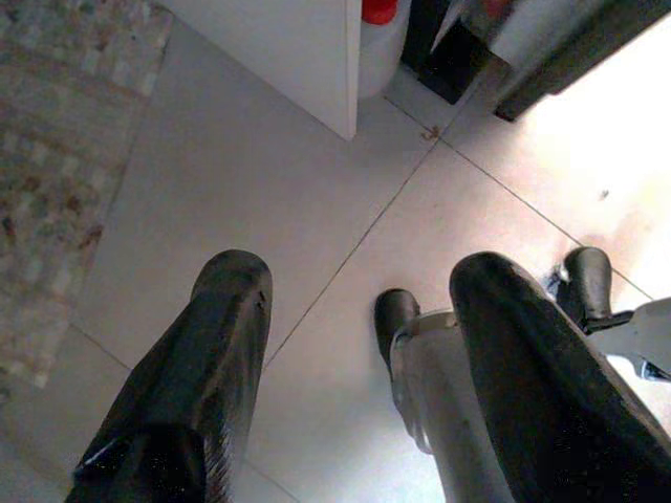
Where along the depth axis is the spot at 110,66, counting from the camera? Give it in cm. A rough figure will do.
Roughly 64 centimetres from the viewpoint.
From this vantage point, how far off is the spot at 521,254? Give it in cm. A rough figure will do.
Looks like 62 centimetres.
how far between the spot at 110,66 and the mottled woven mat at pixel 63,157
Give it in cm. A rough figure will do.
It comes to 16 centimetres.
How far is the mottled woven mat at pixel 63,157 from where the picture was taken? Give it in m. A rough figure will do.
0.65 metres from the camera.
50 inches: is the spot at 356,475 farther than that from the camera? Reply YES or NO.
NO
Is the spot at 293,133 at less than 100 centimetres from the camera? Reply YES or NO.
YES
